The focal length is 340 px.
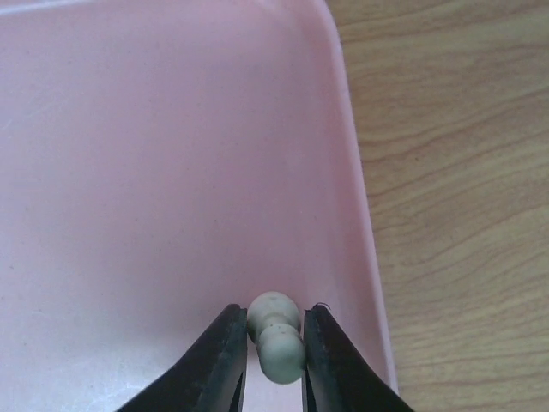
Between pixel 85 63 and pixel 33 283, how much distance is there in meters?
0.063

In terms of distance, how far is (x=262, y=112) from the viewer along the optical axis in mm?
96

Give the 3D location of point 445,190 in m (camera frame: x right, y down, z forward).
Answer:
(0.054, -0.005, 0.107)

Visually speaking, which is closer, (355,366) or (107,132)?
(355,366)

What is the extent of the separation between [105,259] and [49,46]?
5.9 centimetres

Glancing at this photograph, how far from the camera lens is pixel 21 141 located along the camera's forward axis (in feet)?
0.295

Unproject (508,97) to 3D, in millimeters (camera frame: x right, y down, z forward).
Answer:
(74, -34, 106)

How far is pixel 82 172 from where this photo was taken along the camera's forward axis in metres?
0.092

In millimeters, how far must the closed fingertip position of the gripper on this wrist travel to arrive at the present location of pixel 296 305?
8

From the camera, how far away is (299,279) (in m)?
0.101

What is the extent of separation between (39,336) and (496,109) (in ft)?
0.505

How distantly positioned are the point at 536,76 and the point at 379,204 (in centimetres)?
6.5

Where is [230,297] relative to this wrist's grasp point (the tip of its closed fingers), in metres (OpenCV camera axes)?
(-0.014, -0.007, 0.004)

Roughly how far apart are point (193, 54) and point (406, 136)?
0.067m

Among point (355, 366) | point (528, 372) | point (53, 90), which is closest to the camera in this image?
point (355, 366)

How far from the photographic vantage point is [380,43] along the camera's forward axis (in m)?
0.100

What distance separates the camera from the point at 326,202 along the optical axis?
100 millimetres

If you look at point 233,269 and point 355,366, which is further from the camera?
point 233,269

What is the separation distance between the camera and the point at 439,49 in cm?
10.2

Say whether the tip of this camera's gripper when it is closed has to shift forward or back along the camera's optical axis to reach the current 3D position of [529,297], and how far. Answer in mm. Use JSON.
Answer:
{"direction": "forward", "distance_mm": 18}

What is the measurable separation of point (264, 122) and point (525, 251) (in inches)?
3.80

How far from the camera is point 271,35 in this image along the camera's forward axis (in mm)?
93

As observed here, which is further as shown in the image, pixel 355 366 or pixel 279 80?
pixel 279 80

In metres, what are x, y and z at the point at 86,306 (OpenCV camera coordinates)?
(-0.054, 0.029, 0.096)

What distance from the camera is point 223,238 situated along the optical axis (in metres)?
0.098

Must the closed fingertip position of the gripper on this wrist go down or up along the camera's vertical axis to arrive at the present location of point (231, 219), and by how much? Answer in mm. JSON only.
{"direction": "up", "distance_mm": 30}

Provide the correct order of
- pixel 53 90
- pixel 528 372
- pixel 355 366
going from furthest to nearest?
pixel 528 372 → pixel 53 90 → pixel 355 366
